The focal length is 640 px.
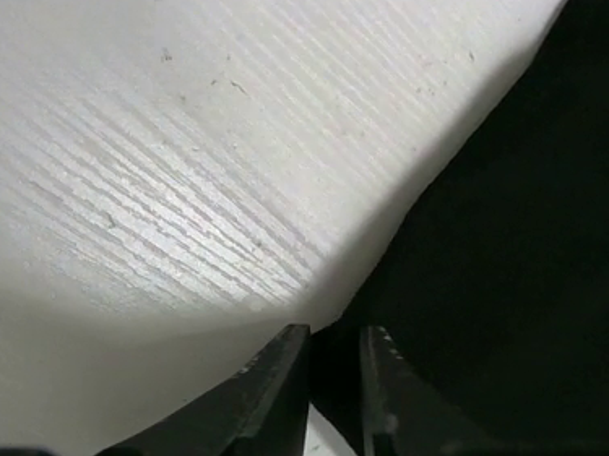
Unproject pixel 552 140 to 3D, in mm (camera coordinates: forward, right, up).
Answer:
(197, 79, 28)

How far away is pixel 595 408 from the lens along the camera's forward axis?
0.22 meters

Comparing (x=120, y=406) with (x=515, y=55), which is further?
(x=515, y=55)

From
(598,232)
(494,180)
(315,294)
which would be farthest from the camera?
(598,232)

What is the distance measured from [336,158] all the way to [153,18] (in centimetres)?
5.2

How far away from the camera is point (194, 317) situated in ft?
0.46

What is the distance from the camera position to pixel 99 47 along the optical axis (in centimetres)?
12.5

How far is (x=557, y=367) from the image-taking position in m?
0.21

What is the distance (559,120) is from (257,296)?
11.6 cm

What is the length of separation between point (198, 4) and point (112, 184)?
0.04 meters

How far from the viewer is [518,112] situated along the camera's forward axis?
18.9cm

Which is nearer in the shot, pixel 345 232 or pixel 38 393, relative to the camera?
pixel 38 393

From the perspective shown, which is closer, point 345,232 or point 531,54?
point 345,232

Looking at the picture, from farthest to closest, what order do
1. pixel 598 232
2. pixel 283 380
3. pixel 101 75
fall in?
1. pixel 598 232
2. pixel 101 75
3. pixel 283 380

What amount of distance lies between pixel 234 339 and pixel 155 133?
0.159ft

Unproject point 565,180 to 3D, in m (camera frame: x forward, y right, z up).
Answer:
(0.204, 0.086, 0.016)

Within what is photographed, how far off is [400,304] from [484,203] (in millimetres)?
42

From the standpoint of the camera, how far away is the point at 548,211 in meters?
0.20

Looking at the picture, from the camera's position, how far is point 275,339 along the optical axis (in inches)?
5.13

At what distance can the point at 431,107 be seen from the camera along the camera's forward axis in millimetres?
173

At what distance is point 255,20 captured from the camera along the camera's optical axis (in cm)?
14.3

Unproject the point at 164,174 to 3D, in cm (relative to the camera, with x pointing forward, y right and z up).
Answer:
(13.4, -2.9, 1.1)

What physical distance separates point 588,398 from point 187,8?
7.23 inches
